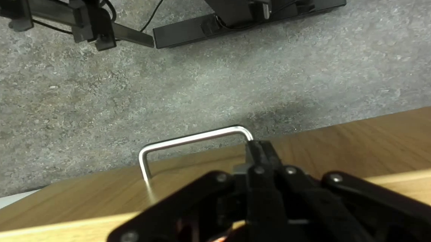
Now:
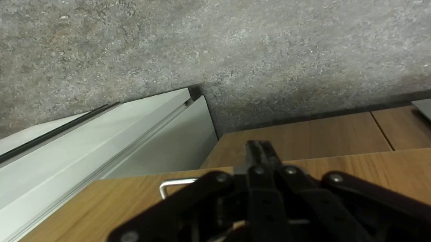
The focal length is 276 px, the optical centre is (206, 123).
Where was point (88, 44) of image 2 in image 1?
[75, 113]
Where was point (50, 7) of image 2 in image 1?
[40, 77]
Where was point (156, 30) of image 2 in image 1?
[146, 104]
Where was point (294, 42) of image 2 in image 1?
[279, 120]
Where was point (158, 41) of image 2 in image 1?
[148, 113]
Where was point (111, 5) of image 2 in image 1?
[103, 78]
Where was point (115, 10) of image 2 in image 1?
[107, 83]
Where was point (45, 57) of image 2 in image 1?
[27, 124]
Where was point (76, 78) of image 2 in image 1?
[58, 146]
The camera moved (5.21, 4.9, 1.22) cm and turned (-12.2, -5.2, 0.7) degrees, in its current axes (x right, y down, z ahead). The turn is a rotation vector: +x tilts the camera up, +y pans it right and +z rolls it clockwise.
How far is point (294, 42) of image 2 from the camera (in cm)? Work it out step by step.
Match in image 1: (279, 120)
Lens distortion: small
Without the rotation = (279, 120) rotated by (12.2, 5.2, -0.7) degrees = (309, 58)
Parallax in y = 58 - 42 = 16 px
Pixels from centre = 58 - 123 = -65 px
Depth = (focal length * move down - pixels from centre * move ahead) / parallax = (276 * 4.9 - (-65) * 1.22) / 16 = (1352.4 - (-79.3)) / 16 = 1431.7 / 16 = 89.5 cm
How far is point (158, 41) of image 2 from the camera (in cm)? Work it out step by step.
Match in image 1: (148, 113)
Lens distortion: small
Without the rotation = (148, 113) rotated by (12.2, 5.2, -0.7) degrees = (172, 54)
Parallax in x = 172 - 158 = 14 px
Pixels from centre = 172 - 206 = -34 px
Depth = (focal length * move right - pixels from centre * move ahead) / parallax = (276 * 5.21 - (-34) * 1.22) / 14 = (1437.96 - (-41.48)) / 14 = 1479.44 / 14 = 105.7 cm
